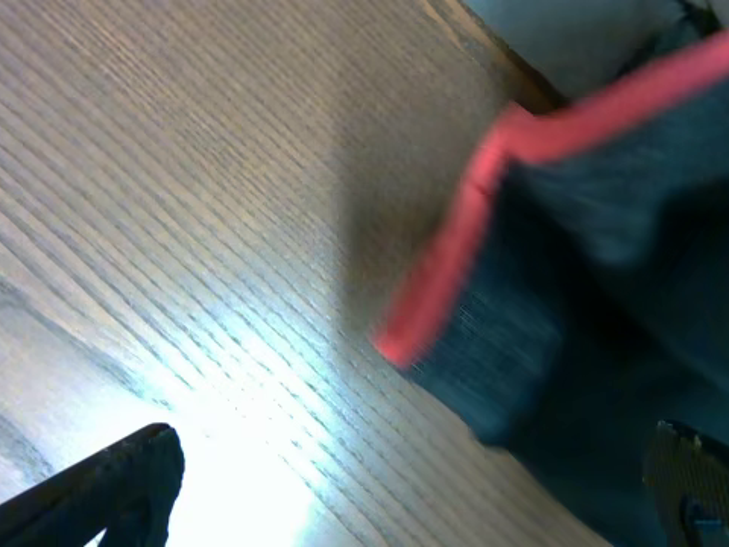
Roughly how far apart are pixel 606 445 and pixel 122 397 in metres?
0.195

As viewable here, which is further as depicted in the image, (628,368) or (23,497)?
(628,368)

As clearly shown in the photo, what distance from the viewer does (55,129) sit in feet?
0.668

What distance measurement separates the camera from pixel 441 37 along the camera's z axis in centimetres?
20.1

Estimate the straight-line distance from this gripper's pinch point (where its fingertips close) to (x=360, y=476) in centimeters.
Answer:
12.0

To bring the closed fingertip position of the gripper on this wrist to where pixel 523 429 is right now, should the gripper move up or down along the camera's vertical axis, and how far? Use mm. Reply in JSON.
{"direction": "down", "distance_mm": 30}

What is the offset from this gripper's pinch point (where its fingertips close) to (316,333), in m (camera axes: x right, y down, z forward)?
(-0.028, -0.009, 0.108)

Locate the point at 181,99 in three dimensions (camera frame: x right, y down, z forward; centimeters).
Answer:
(-7.2, -6.9, 20.3)

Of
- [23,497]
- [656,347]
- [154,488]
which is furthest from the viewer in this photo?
[656,347]

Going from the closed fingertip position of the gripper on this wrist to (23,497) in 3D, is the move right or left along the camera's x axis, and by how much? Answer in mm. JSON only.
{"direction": "left", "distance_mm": 53}

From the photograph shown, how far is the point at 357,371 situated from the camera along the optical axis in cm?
20.3

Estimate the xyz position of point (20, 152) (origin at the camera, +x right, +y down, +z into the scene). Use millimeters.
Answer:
(-132, -47, 204)

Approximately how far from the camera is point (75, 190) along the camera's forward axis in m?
0.204

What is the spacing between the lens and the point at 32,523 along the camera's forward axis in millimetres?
63

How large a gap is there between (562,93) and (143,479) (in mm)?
181

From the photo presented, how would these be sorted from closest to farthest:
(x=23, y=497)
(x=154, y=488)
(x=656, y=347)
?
(x=23, y=497) → (x=154, y=488) → (x=656, y=347)

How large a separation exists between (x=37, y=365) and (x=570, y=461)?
21.5 cm

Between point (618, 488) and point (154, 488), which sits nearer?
point (154, 488)

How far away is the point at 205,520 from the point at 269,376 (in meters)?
0.063

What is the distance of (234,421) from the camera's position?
0.669 feet

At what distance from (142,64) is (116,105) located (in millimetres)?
19

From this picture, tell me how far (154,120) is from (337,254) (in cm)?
8.9

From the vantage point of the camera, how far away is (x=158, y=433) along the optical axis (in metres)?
0.094

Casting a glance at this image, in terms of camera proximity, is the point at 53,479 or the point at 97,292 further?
the point at 97,292

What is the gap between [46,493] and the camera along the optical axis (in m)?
0.070

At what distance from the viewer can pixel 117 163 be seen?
203 millimetres

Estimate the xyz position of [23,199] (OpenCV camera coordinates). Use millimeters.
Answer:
(-131, -29, 204)
